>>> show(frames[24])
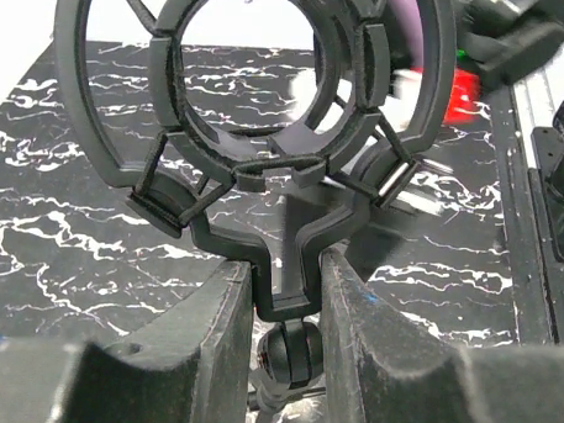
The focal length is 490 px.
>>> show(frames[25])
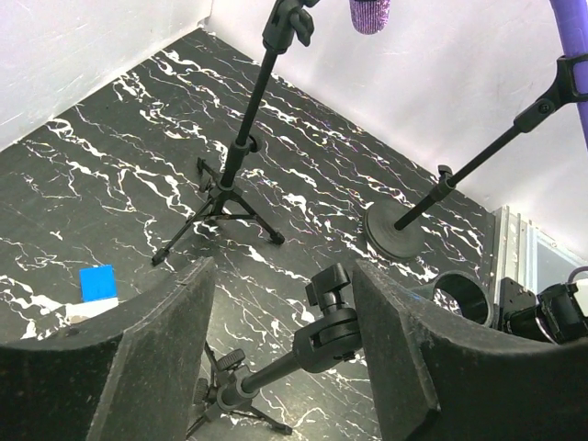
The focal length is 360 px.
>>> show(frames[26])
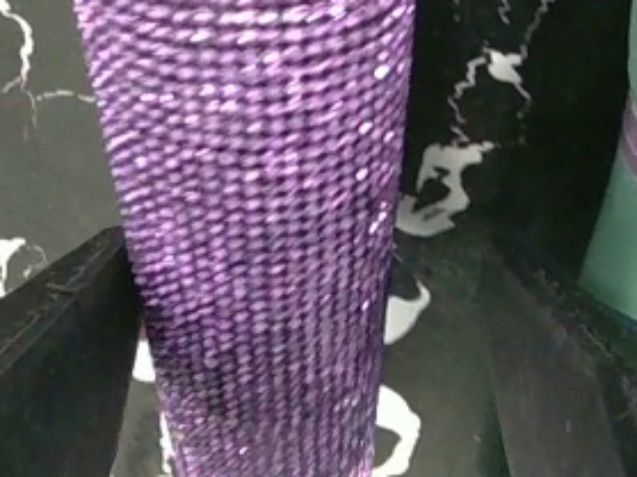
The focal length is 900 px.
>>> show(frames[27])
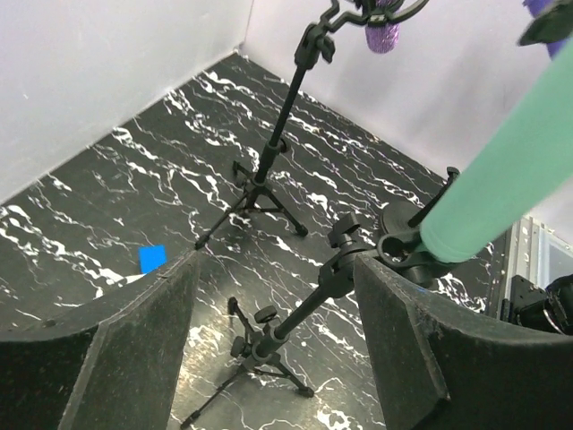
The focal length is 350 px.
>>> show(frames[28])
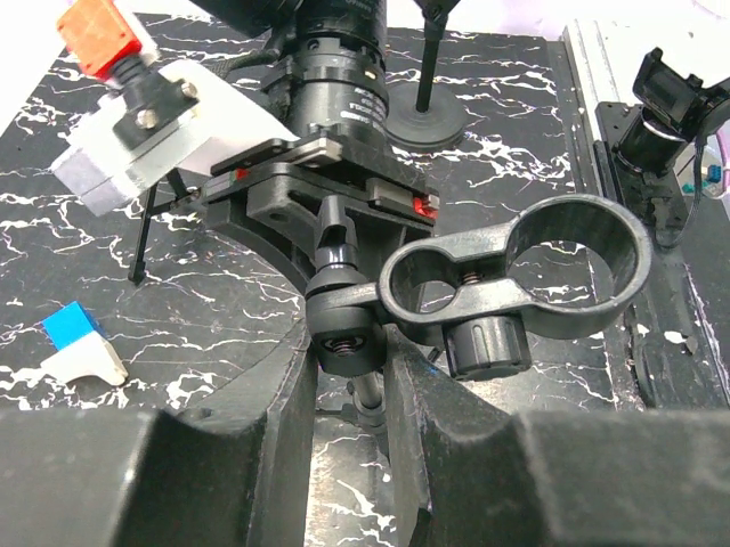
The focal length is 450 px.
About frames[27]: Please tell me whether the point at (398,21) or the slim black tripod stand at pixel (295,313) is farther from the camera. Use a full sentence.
Between the point at (398,21) and the slim black tripod stand at pixel (295,313), the greater distance from the camera belongs to the point at (398,21).
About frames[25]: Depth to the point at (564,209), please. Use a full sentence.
In camera coordinates, the point at (564,209) has a depth of 28.4 in.
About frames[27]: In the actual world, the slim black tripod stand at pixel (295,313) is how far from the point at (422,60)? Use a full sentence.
The direct distance between the slim black tripod stand at pixel (295,313) and the point at (422,60) works out to 24.0 in.
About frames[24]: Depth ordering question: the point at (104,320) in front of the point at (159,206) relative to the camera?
No
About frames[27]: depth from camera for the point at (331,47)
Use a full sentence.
From the lens, the point at (331,47) is about 12.7 in away.
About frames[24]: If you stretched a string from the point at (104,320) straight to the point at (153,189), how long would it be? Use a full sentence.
The point at (104,320) and the point at (153,189) are 16.7 in apart.
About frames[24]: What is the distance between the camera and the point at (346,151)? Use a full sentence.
The estimated depth of the point at (346,151) from the camera is 4.6 in.
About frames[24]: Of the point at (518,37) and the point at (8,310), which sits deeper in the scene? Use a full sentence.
Of the point at (518,37) and the point at (8,310), the camera is farther from the point at (8,310).
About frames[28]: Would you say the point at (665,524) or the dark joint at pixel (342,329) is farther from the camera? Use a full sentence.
Of the pair the point at (665,524) and the dark joint at pixel (342,329), the one farther out is the dark joint at pixel (342,329).
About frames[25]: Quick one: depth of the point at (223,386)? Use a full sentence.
From the lens, the point at (223,386) is about 11.3 in away.
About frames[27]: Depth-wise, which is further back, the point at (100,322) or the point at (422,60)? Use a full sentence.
From the camera's viewpoint, the farther of the point at (100,322) and the point at (422,60) is the point at (422,60).
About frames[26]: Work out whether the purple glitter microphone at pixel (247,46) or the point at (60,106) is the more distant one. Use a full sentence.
Between the purple glitter microphone at pixel (247,46) and the point at (60,106), the more distant from the lens is the point at (60,106).
